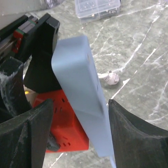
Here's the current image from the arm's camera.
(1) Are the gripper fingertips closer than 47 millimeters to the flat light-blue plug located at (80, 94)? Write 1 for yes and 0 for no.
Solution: 1
